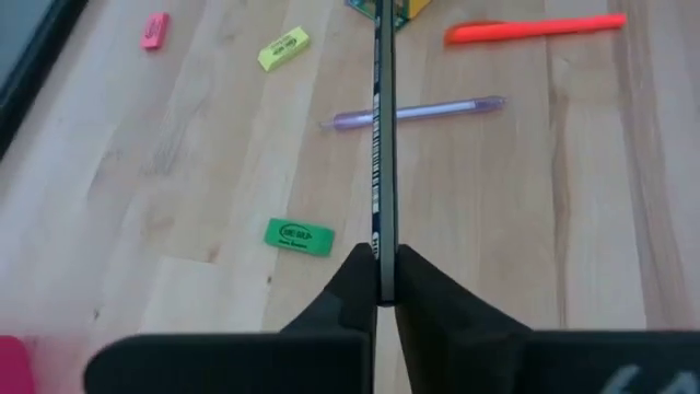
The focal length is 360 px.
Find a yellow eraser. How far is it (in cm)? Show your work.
Pixel: (286, 48)
Edges: (260, 64), (306, 34)
Size in pixels = √((306 - 260)² + (64 - 34)²) = 55 px
Physical size ≈ 5.0 cm
Distance from the camera = focal length × physical size / size in pixels = 360 × 5.0 / 55 = 32.7 cm
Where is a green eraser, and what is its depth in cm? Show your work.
Pixel: (302, 236)
Edges: (267, 229), (331, 243)
Size in pixels = √((331 - 267)² + (243 - 229)²) = 66 px
Physical size ≈ 4.9 cm
Distance from the camera = focal length × physical size / size in pixels = 360 × 4.9 / 66 = 26.7 cm
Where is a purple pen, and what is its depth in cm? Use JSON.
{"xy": [348, 120], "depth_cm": 28.1}
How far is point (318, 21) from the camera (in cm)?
33.4
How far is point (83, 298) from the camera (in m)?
0.27
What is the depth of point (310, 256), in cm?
25.2
